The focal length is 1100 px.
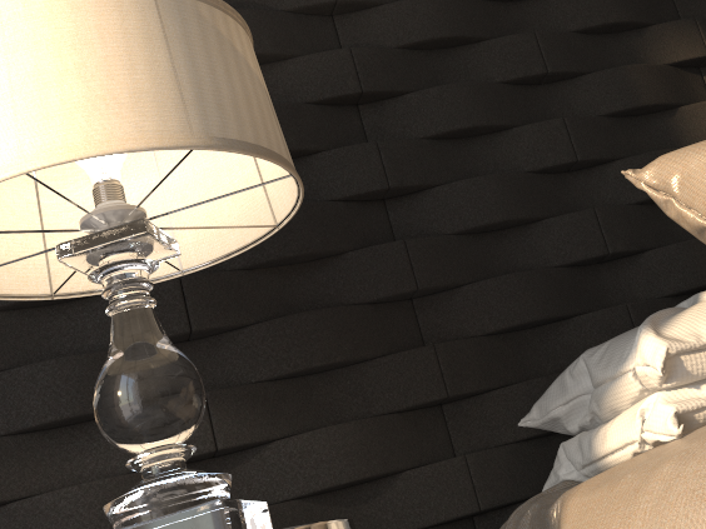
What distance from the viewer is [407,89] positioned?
2122 mm

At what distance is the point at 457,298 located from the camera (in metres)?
2.01

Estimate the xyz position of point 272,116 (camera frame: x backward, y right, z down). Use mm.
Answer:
(-1359, -97, -180)

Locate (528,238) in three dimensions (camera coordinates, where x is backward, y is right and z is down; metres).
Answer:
(-2.09, 0.34, -0.05)

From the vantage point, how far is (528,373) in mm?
1998

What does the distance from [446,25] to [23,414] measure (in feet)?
3.49

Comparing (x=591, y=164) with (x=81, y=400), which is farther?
(x=591, y=164)

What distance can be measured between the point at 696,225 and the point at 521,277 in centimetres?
43

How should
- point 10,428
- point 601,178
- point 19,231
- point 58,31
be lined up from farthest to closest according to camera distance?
1. point 601,178
2. point 10,428
3. point 19,231
4. point 58,31

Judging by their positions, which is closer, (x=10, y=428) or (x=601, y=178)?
(x=10, y=428)

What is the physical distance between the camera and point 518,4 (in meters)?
2.29

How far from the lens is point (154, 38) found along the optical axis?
1249mm

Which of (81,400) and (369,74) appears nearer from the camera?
(81,400)

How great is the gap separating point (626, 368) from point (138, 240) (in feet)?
2.39

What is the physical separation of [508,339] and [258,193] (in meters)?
0.67

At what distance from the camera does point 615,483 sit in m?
1.45

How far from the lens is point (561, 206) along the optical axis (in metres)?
2.13

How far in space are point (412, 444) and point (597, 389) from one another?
0.36m

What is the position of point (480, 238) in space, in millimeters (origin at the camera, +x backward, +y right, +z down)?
(-2066, 240, -49)

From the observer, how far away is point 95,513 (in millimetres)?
1719

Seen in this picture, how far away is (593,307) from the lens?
207 centimetres

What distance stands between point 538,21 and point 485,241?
21.0 inches

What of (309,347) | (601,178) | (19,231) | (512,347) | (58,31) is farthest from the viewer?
(601,178)
